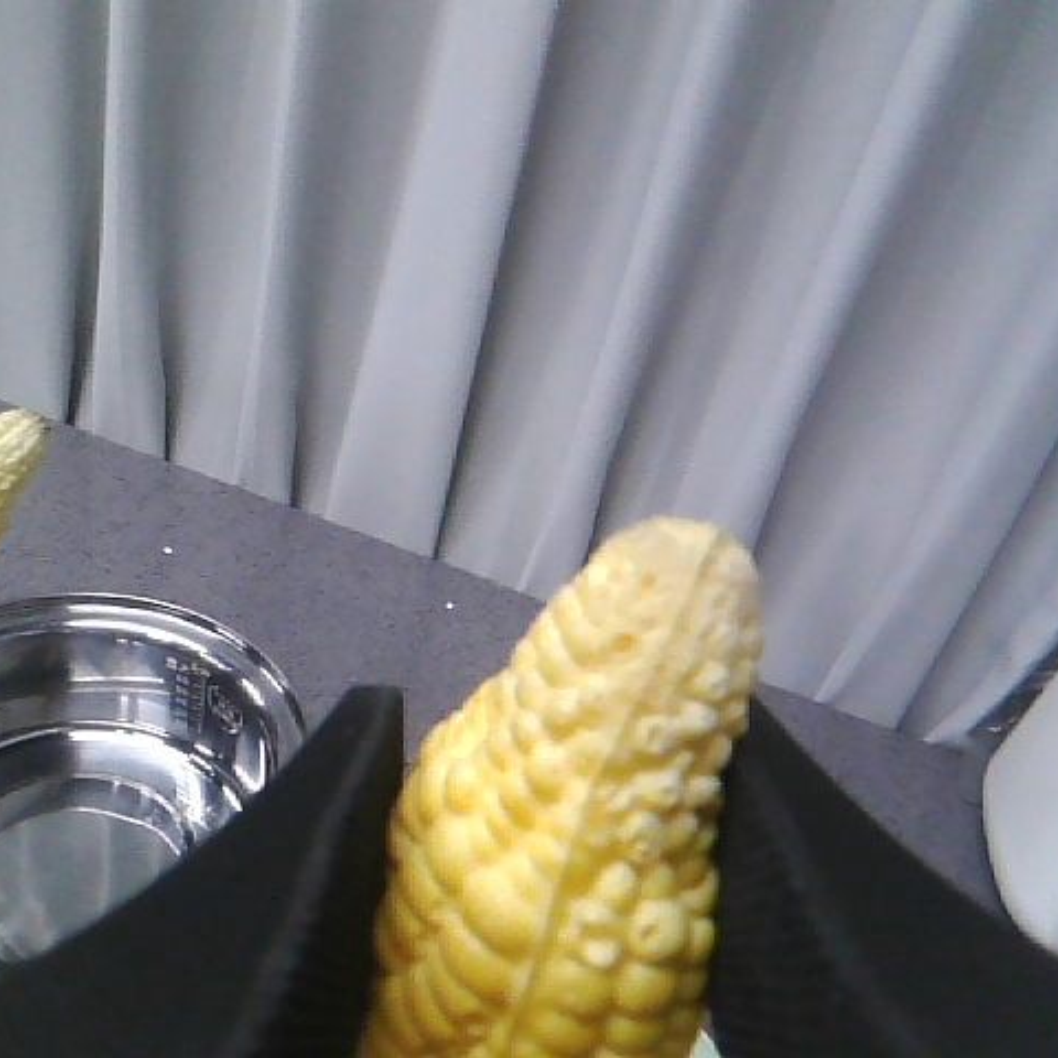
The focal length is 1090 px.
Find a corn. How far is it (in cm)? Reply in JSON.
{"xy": [545, 920], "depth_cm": 9.3}
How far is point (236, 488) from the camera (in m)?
0.940
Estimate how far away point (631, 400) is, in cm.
80.8
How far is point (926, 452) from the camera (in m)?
0.780
